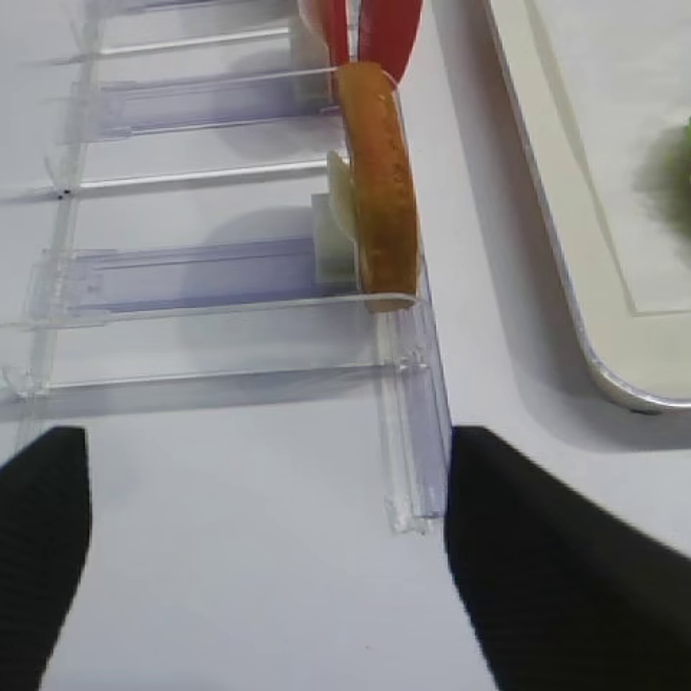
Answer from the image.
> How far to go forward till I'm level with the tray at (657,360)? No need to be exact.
0.17 m.
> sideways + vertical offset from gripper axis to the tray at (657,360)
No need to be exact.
Right by 0.17 m and down by 0.06 m.
